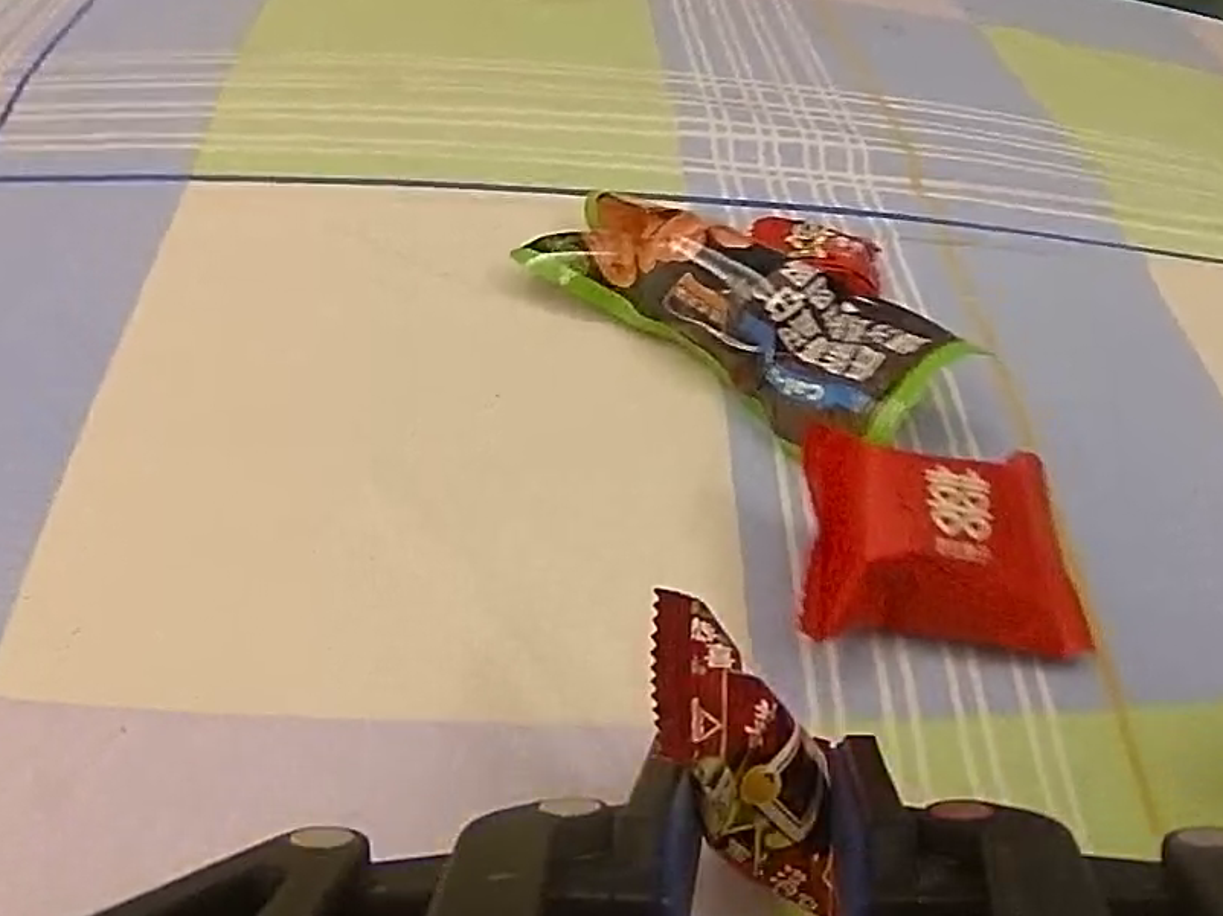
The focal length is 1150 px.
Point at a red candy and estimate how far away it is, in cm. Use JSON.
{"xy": [923, 544], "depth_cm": 21.0}
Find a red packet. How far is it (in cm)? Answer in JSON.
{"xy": [754, 765], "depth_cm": 14.3}
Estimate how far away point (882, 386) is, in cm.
24.2
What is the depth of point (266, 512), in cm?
21.6
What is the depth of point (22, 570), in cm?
19.2
